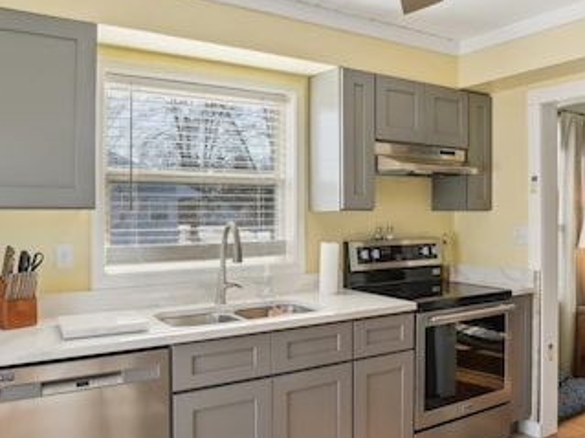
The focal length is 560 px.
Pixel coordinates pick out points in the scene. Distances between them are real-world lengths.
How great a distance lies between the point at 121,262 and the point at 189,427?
3.08ft

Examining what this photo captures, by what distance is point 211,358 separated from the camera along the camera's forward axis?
2.30 m

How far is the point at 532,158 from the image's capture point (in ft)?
11.2

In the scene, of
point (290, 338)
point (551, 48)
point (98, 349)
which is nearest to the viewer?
point (98, 349)

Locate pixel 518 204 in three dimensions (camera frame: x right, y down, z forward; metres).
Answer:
(1.44, -0.09, 3.50)

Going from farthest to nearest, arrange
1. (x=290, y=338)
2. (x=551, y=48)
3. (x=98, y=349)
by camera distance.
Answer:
(x=551, y=48), (x=290, y=338), (x=98, y=349)

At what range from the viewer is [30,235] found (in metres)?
2.53

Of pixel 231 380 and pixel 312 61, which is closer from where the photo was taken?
pixel 231 380

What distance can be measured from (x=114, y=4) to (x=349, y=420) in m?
2.18

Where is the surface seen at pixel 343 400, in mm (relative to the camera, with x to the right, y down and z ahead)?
(247, 860, 2644)

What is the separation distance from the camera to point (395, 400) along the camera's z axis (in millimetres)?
2816

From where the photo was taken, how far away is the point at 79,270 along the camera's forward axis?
2.65m

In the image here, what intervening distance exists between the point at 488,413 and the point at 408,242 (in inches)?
44.4

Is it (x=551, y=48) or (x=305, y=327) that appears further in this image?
(x=551, y=48)

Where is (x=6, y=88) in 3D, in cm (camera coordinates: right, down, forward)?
(-108, -49, 219)

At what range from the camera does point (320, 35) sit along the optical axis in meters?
3.08

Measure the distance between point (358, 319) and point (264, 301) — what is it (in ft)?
1.84

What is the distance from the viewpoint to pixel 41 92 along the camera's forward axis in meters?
2.25

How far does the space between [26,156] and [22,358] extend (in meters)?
0.78

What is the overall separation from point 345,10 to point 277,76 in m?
0.52

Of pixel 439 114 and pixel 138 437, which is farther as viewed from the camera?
pixel 439 114

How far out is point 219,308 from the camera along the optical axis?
278cm

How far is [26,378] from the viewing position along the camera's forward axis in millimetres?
1953
